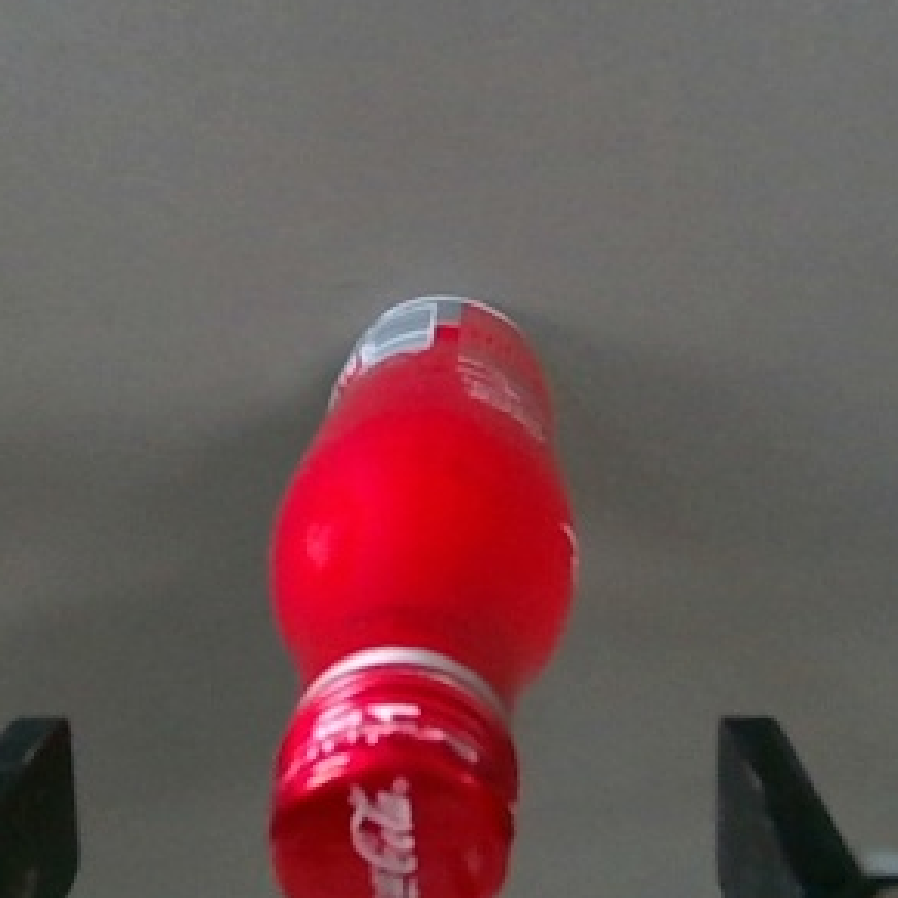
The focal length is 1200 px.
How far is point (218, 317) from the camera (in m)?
0.298
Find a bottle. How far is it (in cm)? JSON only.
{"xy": [425, 524], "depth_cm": 16.8}
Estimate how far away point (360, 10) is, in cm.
28.4
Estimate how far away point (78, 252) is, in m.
0.294
